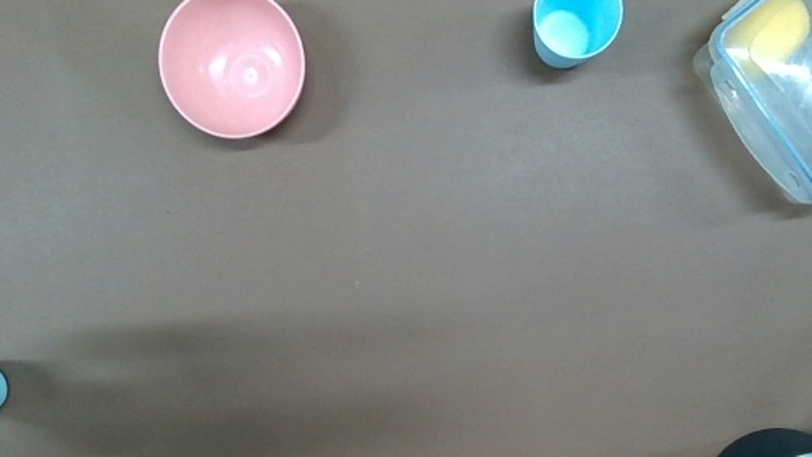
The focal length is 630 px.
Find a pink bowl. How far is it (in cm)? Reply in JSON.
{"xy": [233, 67], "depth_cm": 60.2}
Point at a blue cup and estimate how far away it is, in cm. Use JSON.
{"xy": [577, 7], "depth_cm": 58.6}
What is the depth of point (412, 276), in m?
0.646
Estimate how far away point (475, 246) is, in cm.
64.0
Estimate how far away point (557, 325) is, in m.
0.651
